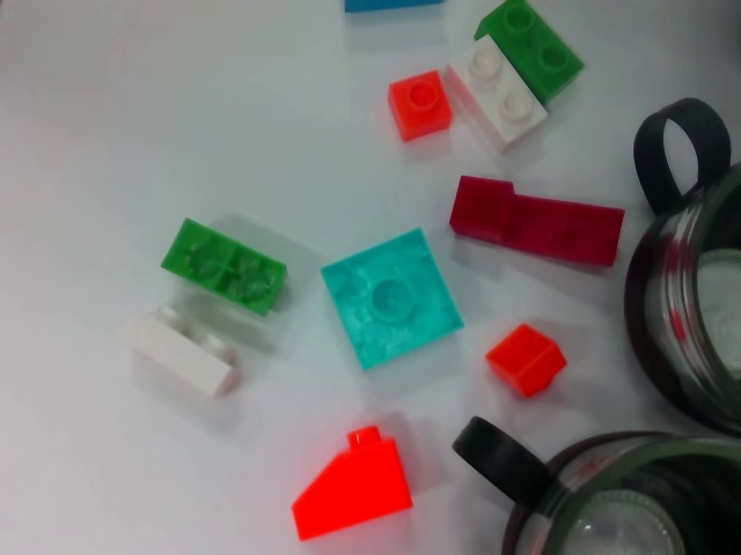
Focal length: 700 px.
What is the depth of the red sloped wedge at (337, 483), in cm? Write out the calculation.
Real size ≈ 2.8 cm
Opposite edges: (299, 495), (401, 463)
Apparent size = √((401 - 299)² + (495 - 463)²) = 107 px
Depth = focal length · real size / apparent size = 700 · 2.8 / 107 = 18.3 cm
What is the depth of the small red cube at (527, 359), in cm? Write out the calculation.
Real size ≈ 1.8 cm
Opposite edges: (504, 383), (549, 338)
Apparent size = √((549 - 504)² + (383 - 338)²) = 64 px
Depth = focal length · real size / apparent size = 700 · 1.8 / 64 = 19.7 cm
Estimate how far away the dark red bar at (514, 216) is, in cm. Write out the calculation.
Real size ≈ 4.8 cm
Opposite edges: (454, 202), (617, 241)
Apparent size = √((617 - 454)² + (241 - 202)²) = 168 px
Depth = focal length · real size / apparent size = 700 · 4.8 / 168 = 20.0 cm
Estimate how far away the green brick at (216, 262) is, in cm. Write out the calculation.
Real size ≈ 3.3 cm
Opposite edges: (174, 242), (279, 293)
Apparent size = √((279 - 174)² + (293 - 242)²) = 117 px
Depth = focal length · real size / apparent size = 700 · 3.3 / 117 = 19.7 cm
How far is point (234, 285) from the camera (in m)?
0.196
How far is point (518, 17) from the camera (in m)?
0.216
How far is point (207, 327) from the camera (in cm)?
20.2
